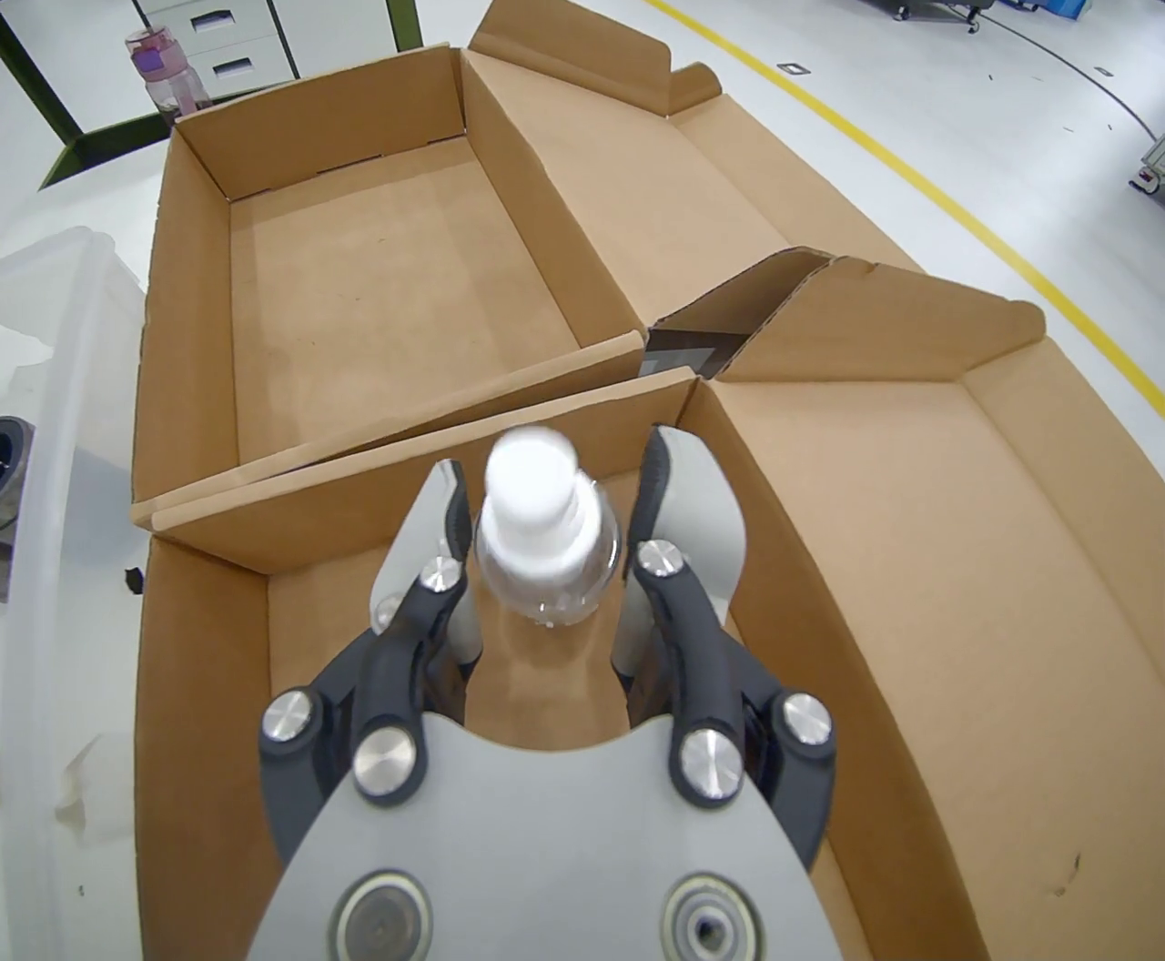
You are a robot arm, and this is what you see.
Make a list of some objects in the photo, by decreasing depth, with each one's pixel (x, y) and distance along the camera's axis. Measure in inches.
- white drawer cabinet: [225, 71]; 51.2 in
- white drawer cabinet: [198, 26]; 46.3 in
- pink water bottle: [176, 88]; 21.8 in
- open cardboard box: [400, 247]; 12.1 in
- open cardboard box: [955, 545]; 6.6 in

